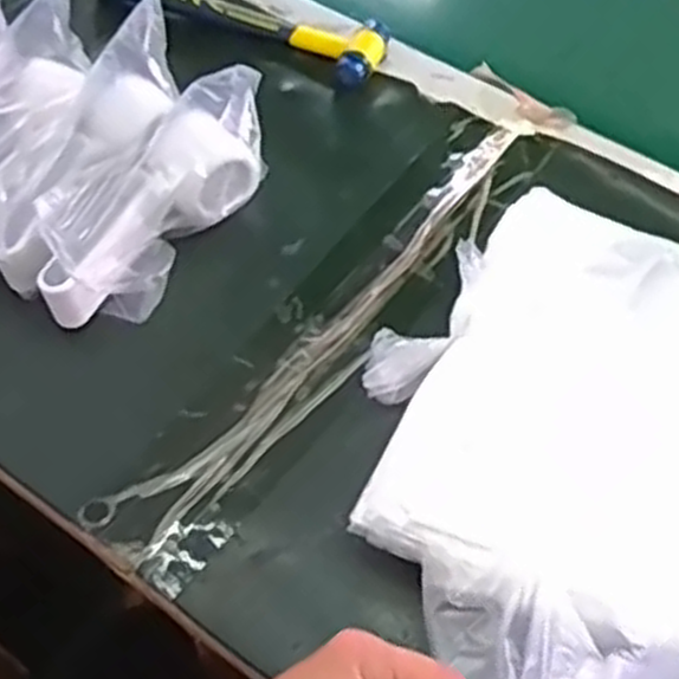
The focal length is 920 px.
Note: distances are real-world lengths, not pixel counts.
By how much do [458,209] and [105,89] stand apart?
240 mm

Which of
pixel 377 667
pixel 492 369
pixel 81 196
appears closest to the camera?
pixel 377 667

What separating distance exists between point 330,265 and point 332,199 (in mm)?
57

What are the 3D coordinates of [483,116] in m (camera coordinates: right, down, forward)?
(0.104, -0.161, 0.674)

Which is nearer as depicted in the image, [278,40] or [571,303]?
[571,303]

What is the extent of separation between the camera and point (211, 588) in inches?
18.35

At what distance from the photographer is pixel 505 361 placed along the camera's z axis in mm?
497

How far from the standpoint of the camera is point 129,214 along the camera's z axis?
0.554 metres

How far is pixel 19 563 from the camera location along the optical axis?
1022mm

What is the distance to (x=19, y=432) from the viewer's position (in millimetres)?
670

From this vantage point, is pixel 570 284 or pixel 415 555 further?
pixel 570 284

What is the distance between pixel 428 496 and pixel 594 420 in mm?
103

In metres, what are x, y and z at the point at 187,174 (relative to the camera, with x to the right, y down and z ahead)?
(-0.092, -0.100, 0.561)

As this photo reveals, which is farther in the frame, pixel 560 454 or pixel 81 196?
pixel 81 196

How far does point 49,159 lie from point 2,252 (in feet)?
0.210

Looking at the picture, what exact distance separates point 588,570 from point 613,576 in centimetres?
1.3

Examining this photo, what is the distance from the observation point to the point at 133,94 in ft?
1.935

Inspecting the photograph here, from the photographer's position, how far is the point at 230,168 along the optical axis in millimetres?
586

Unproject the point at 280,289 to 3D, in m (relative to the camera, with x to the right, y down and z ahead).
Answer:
(-0.038, -0.032, 0.589)

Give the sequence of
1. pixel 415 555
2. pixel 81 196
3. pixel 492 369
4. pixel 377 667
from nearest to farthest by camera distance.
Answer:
1. pixel 377 667
2. pixel 415 555
3. pixel 492 369
4. pixel 81 196

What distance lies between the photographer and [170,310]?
647 millimetres

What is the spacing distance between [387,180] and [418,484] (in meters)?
0.260

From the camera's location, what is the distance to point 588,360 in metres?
0.502
